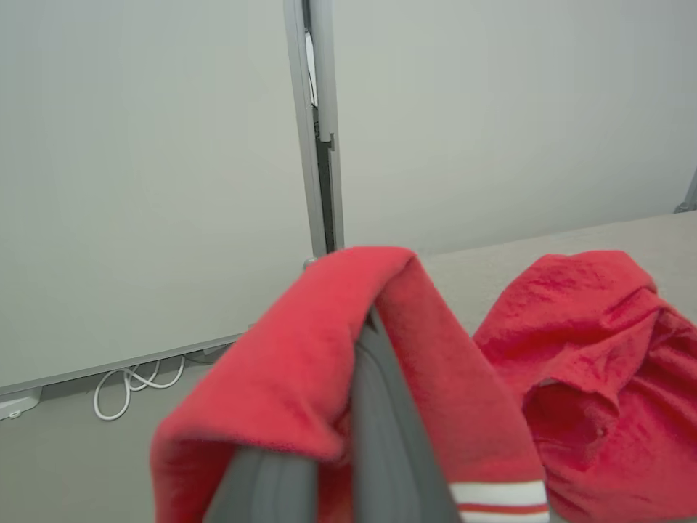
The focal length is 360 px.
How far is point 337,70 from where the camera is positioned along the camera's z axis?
624 millimetres

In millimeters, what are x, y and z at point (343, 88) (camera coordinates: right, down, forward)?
(-10, -317, 641)

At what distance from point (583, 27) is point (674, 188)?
1.993 feet

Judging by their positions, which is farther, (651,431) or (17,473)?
(17,473)

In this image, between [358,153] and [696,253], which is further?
[358,153]

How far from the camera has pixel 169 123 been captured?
1.930ft

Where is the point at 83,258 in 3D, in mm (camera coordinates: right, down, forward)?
(-503, -5, 646)

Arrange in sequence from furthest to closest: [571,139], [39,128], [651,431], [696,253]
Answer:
1. [571,139]
2. [39,128]
3. [696,253]
4. [651,431]

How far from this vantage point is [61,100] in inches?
20.79

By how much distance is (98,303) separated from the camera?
694 millimetres

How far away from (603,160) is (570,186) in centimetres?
10.3

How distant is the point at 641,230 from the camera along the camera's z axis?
21.72 inches

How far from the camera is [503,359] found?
0.858 ft

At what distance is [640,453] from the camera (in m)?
0.21

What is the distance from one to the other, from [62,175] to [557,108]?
987mm

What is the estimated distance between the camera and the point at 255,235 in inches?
28.59

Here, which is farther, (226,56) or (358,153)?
(358,153)

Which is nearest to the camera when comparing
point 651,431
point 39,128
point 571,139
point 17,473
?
point 651,431

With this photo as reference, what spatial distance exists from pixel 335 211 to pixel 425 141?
0.24 m

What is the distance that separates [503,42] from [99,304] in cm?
95.3

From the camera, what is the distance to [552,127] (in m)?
0.80

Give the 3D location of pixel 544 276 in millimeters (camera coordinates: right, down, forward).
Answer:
(138, 10, 252)

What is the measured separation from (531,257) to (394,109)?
38.3 centimetres
